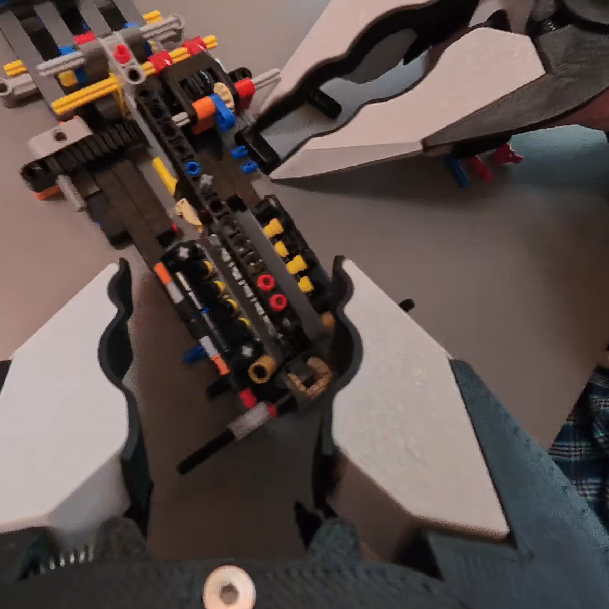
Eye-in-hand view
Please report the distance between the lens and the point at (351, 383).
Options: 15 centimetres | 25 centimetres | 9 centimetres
9 centimetres

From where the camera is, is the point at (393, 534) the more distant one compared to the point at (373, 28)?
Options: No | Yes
No

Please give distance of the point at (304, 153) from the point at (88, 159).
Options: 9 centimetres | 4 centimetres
9 centimetres

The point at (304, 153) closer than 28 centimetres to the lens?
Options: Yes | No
Yes

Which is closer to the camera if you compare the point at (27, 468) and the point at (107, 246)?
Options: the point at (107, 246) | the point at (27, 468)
the point at (27, 468)

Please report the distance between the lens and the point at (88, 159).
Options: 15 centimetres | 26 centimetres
15 centimetres

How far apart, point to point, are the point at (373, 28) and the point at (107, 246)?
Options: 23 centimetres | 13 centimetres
13 centimetres

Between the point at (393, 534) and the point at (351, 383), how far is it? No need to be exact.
3 centimetres

